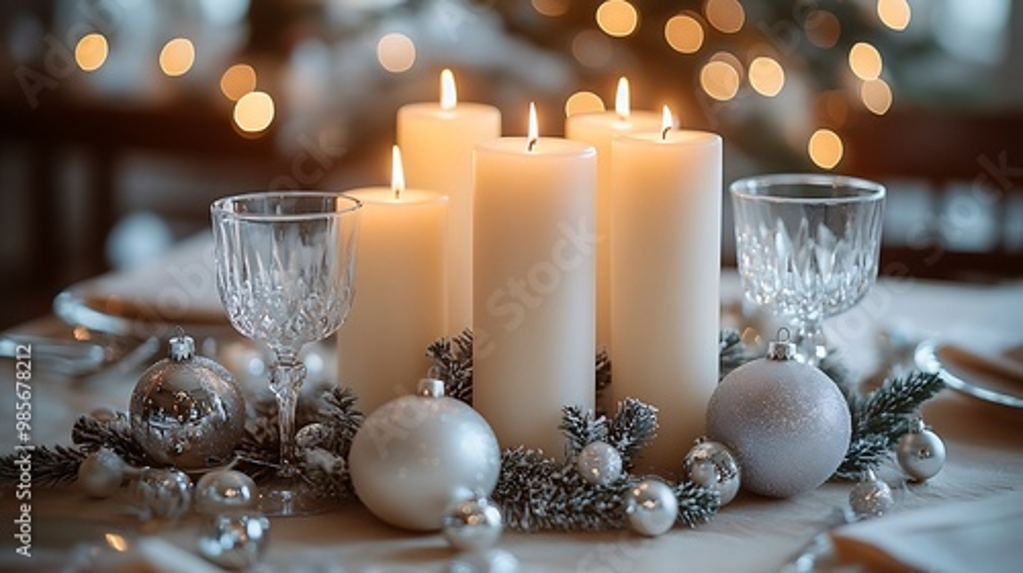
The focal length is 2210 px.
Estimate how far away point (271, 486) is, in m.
1.205
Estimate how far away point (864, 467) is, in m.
1.225
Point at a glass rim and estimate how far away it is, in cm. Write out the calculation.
Location: (809, 181)
Endpoints: (729, 187), (884, 189)
Size in pixels = √((884 − 729)² + (189 − 187)²) = 155 px
True size ≈ 9.0 cm
Depth = focal length × true size / size in pixels = 2210 × 9.0 / 155 = 128.3 cm
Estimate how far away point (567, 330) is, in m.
1.185
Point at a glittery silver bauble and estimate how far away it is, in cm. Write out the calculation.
Location: (780, 422)
Endpoints: (743, 365), (819, 483)
Size in pixels = √((819 − 743)² + (483 − 365)²) = 140 px
True size ≈ 7.5 cm
Depth = focal length × true size / size in pixels = 2210 × 7.5 / 140 = 118.4 cm
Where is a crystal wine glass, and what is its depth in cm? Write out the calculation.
Location: (285, 301)
Endpoints: (285, 195), (289, 514)
Size in pixels = √((289 − 285)² + (514 − 195)²) = 319 px
True size ≈ 16.9 cm
Depth = focal length × true size / size in pixels = 2210 × 16.9 / 319 = 117.1 cm
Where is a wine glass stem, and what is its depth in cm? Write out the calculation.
Location: (287, 404)
Endpoints: (287, 350), (287, 475)
Size in pixels = 475 − 350 = 125 px
True size ≈ 6.7 cm
Depth = focal length × true size / size in pixels = 2210 × 6.7 / 125 = 118.5 cm
